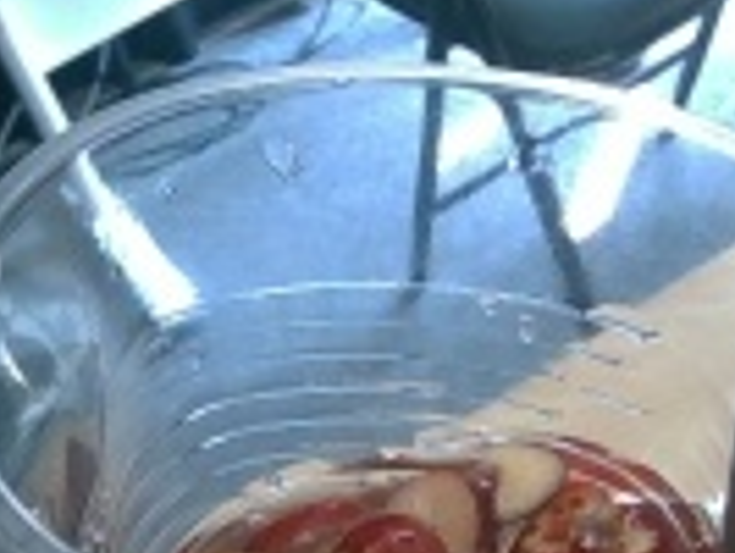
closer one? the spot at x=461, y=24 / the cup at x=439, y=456 the cup at x=439, y=456
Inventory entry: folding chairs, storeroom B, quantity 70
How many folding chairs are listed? The inventory lists 70 folding chairs.
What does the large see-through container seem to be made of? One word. Plastic
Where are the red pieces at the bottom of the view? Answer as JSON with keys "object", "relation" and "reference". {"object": "red pieces", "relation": "in", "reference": "clear container"}
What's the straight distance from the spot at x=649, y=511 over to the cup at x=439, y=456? about 2.6 cm
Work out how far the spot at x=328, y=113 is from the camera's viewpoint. about 11.6 cm
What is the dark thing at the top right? It looks like a chair with thin dark legs.
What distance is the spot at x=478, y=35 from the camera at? about 110.2 cm
